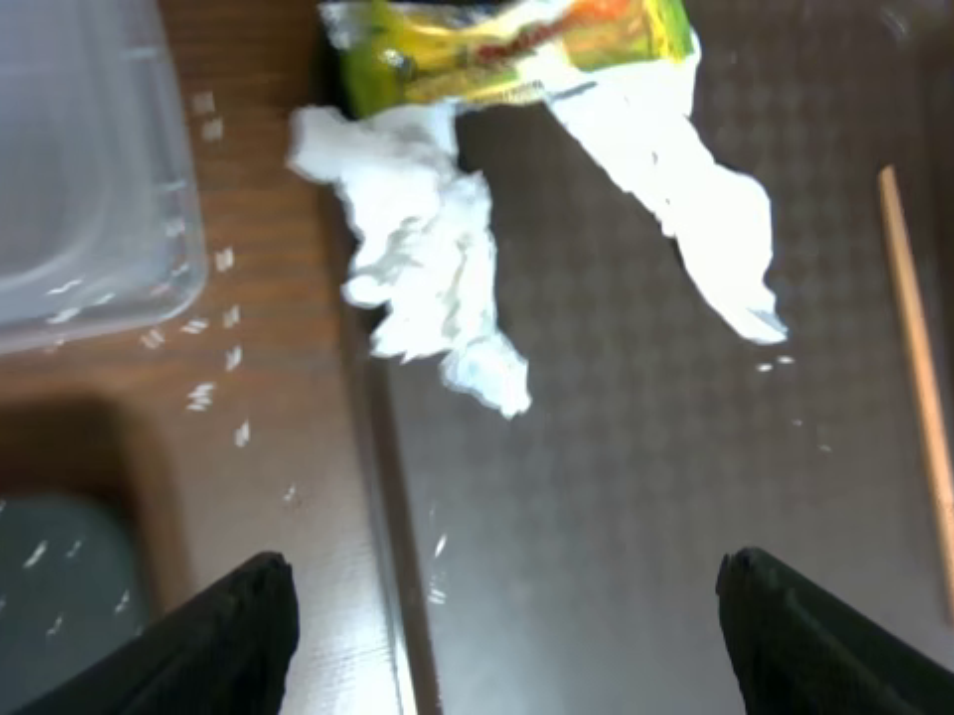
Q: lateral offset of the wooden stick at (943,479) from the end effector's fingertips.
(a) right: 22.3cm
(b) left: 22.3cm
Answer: (a) right: 22.3cm
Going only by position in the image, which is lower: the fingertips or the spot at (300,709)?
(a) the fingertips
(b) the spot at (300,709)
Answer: (b) the spot at (300,709)
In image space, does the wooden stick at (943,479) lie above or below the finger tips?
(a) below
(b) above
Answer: (b) above
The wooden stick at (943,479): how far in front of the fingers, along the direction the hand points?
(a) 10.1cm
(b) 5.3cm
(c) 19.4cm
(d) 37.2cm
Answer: (c) 19.4cm
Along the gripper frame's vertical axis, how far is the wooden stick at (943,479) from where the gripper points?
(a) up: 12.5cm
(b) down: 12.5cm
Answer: (b) down: 12.5cm
